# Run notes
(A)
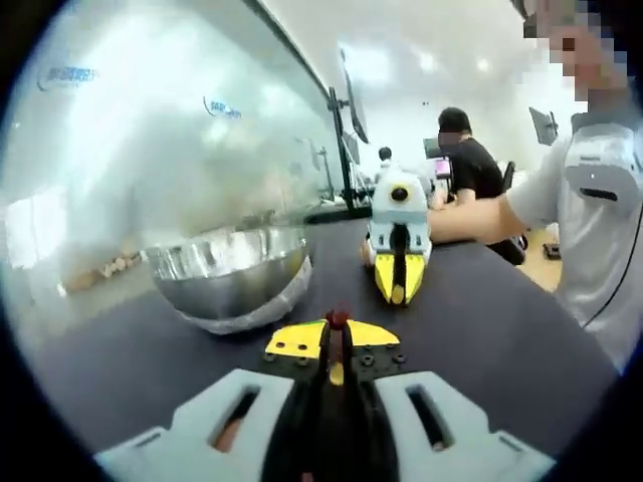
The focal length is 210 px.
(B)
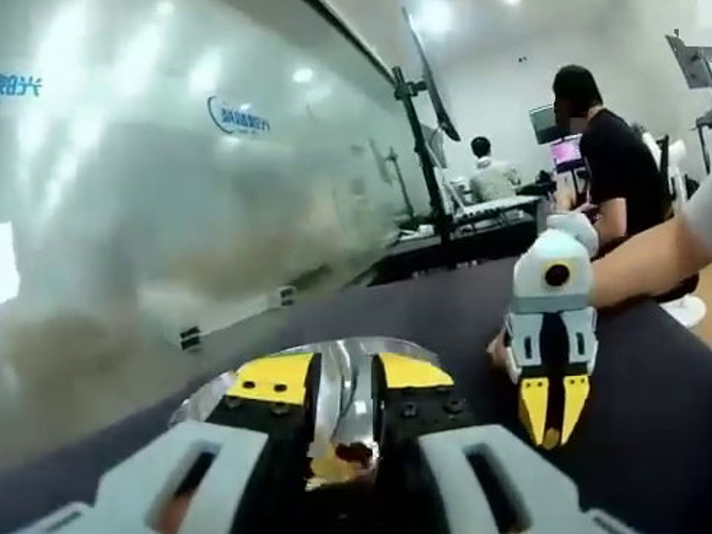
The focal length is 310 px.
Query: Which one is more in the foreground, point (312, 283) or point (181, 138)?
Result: point (181, 138)
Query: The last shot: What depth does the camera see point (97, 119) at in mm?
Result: 355mm
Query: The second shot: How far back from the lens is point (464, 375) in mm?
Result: 325mm
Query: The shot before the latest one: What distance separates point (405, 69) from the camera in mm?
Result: 2261mm
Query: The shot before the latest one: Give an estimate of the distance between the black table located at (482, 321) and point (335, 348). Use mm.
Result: 149mm
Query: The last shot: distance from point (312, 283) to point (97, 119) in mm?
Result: 786mm
